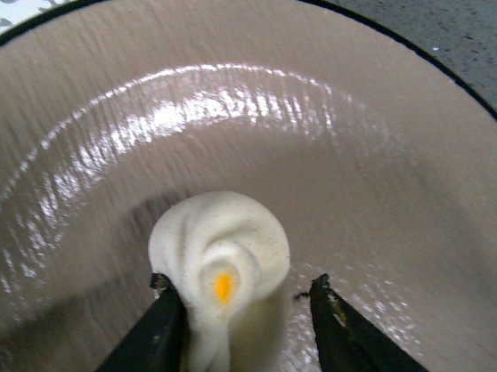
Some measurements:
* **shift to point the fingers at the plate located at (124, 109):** left 39 mm, then up 41 mm
